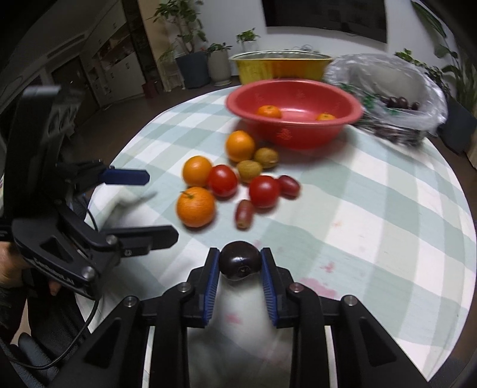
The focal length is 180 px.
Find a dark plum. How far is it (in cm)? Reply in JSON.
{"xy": [240, 261], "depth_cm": 10.7}
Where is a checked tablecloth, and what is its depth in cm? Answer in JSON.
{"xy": [372, 209], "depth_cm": 15.5}
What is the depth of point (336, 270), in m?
0.13
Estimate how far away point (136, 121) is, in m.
1.84
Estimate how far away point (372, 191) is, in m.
0.17
